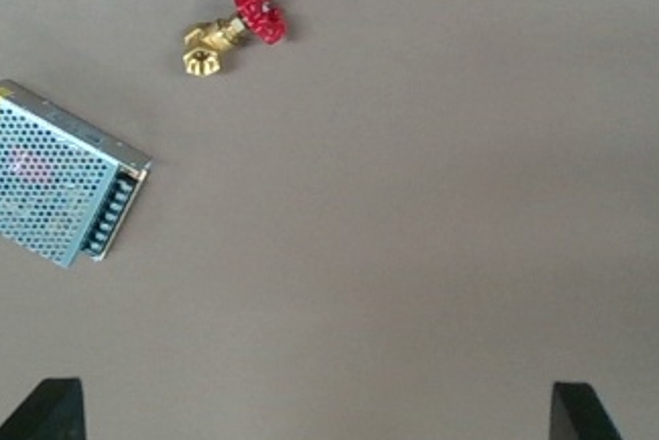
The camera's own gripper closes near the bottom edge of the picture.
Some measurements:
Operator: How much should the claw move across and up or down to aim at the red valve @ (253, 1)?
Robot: left by 7 cm, up by 12 cm
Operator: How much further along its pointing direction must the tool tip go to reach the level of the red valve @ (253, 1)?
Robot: 40 cm
